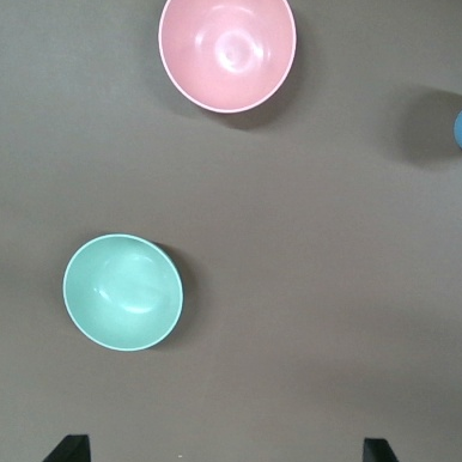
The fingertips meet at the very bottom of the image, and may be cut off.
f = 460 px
Is the green bowl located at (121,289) to your left, gripper-wise? Reply YES or NO.

YES.

Along the approach direction, how far must the gripper still advance to reach the green bowl? Roughly is fine.

41 cm.

